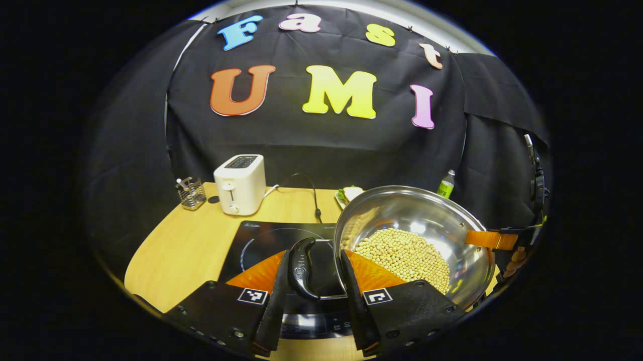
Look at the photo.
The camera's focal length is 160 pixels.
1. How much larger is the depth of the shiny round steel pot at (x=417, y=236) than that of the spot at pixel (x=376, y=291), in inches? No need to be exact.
7
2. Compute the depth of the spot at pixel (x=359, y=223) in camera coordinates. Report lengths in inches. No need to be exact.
9
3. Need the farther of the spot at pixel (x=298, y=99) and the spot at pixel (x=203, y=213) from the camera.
spot at pixel (x=298, y=99)
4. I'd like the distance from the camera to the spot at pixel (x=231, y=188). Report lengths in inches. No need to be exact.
15
